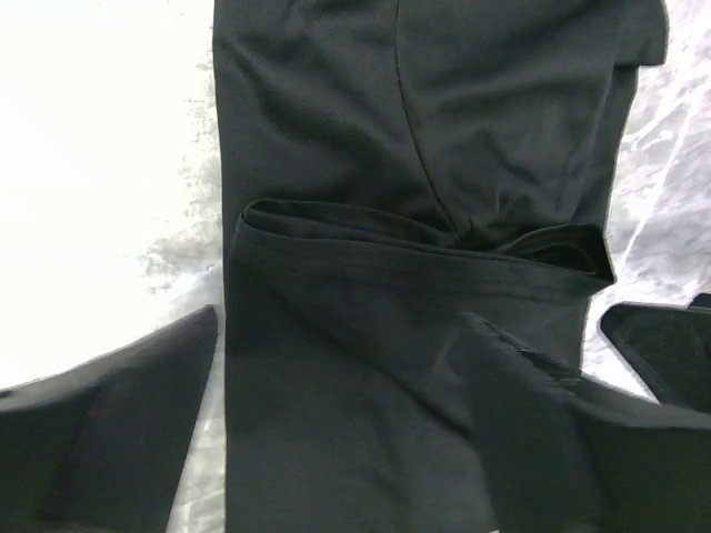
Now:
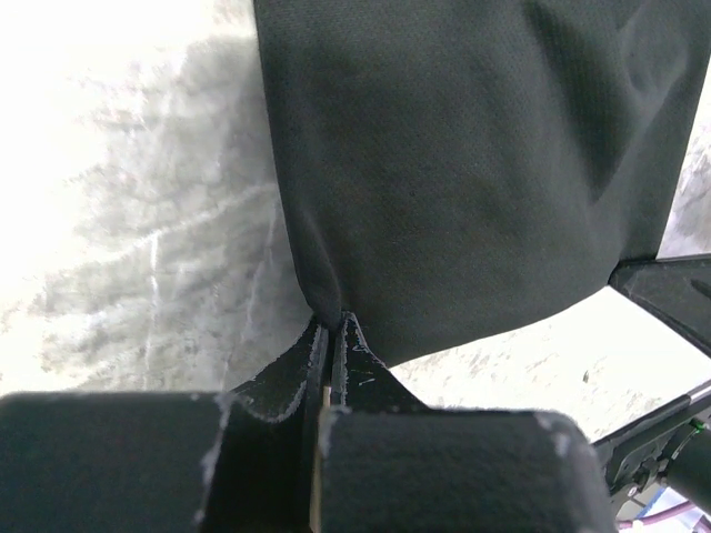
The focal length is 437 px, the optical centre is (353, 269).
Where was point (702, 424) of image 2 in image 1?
out of view
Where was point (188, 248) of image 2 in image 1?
[206, 508]
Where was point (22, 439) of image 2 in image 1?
on the gripper
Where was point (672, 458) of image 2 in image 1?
out of view
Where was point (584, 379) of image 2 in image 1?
out of view
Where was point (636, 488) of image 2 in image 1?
out of view
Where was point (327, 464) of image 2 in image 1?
on the gripper
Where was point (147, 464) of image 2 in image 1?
on the gripper
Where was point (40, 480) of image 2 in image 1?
on the gripper
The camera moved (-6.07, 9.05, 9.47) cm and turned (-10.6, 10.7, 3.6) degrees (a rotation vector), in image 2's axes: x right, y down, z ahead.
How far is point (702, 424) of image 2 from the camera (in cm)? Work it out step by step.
Match in image 1: out of view, so can't triangulate
Estimated depth ≈ 38.4 cm
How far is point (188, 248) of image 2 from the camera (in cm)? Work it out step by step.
Match in image 1: (206, 508)
Lens distortion: small
Without the rotation = (206, 508) rotated by (10.6, -10.7, -3.6) degrees = (138, 436)
Parallax in y = 436 - 248 = 188 px
Pixels from centre = 436 - 269 = 167 px
Depth = (focal length × move down - pixels from centre × move ahead) / parallax = (437 × 9.05 - 167 × 9.47) / 188 = (3954.85 - 1581.49) / 188 = 2373.36 / 188 = 12.6 cm
